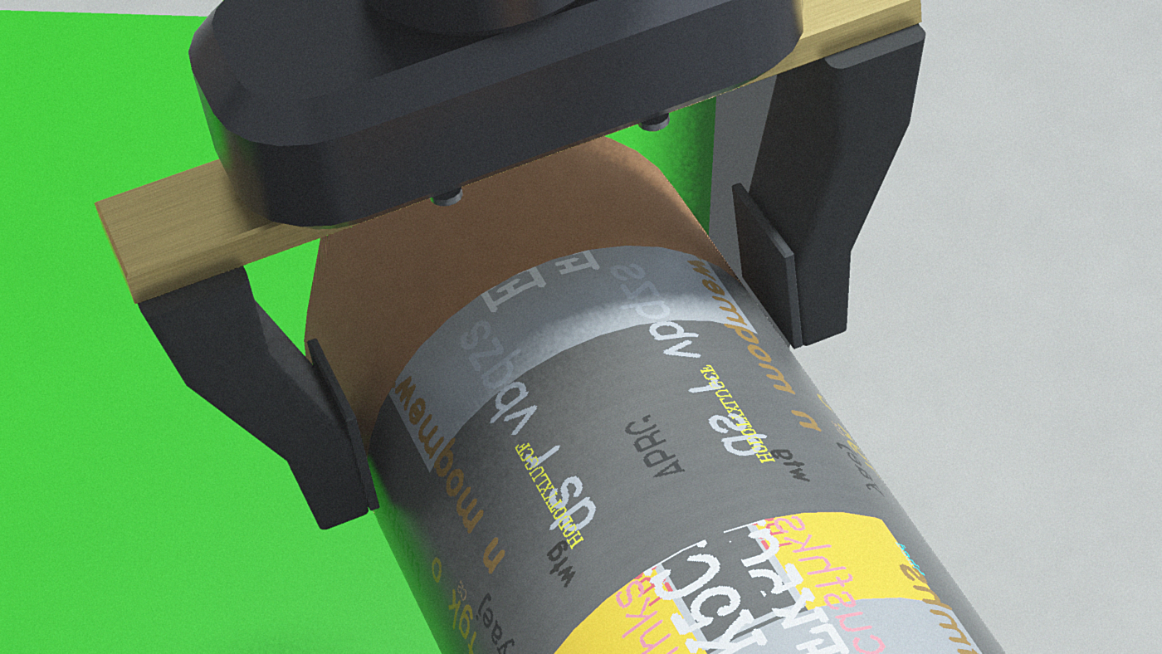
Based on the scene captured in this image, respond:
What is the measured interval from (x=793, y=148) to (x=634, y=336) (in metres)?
0.047

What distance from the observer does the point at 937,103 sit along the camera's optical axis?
205.6 cm

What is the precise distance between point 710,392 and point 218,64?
9.1cm

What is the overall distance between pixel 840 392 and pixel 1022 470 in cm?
14.5

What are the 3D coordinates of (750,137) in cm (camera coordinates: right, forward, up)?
(4.1, 62.6, 4.6)

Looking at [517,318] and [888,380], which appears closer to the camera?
[517,318]

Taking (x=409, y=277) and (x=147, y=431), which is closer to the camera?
(x=409, y=277)

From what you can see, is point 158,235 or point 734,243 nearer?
point 158,235

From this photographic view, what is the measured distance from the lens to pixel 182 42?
3.007ft

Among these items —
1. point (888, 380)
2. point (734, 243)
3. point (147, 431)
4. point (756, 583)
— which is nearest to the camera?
point (756, 583)

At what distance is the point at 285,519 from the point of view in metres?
0.800

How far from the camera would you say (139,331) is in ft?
2.769

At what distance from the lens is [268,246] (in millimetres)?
387

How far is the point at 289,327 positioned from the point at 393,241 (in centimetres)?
40.8

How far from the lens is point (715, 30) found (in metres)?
0.380

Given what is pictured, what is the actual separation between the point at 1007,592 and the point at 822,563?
1459 mm

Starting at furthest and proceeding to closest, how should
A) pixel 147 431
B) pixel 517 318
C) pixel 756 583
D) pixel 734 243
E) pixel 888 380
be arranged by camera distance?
pixel 888 380
pixel 147 431
pixel 734 243
pixel 517 318
pixel 756 583

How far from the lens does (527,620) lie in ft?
1.258

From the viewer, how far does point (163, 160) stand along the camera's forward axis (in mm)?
885

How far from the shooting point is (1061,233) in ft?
6.484

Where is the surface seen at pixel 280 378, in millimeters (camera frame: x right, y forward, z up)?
(-47, 401, -8)

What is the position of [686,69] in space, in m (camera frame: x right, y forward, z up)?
(0.016, 0.382, 0.038)
